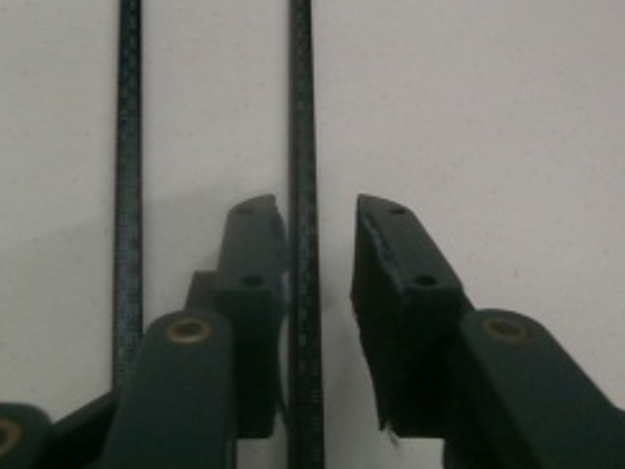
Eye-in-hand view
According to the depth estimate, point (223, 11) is 0.129 m from the camera.
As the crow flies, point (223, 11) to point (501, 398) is 0.107 m.
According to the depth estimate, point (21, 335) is 0.093 m from the camera.
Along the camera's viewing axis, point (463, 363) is 0.069 m out.
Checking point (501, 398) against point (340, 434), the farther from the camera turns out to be point (340, 434).
